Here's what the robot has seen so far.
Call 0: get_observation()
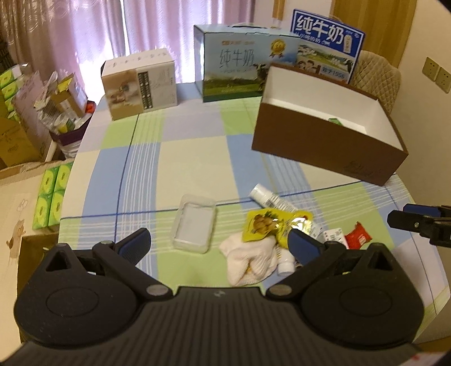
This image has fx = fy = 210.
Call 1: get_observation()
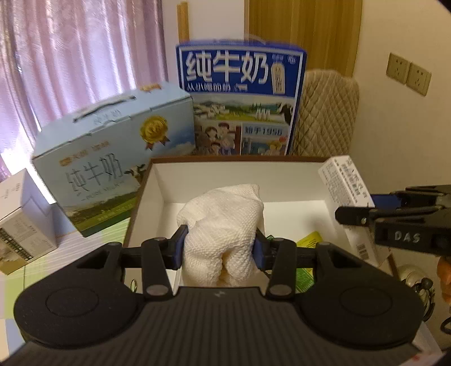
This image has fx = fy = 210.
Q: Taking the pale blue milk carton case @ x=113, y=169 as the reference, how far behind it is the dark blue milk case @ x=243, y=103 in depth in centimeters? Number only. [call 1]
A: 6
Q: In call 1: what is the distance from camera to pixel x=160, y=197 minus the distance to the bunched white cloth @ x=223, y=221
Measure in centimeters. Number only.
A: 26
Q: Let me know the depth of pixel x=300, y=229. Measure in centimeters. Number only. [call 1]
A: 37
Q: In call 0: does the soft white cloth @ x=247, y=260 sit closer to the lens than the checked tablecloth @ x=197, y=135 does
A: yep
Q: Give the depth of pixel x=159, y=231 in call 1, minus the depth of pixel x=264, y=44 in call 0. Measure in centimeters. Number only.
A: -9
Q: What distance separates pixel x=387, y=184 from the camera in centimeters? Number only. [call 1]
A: 64
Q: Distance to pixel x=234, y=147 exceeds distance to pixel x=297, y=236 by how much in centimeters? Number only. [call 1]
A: 8
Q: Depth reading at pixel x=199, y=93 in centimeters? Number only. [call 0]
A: 58
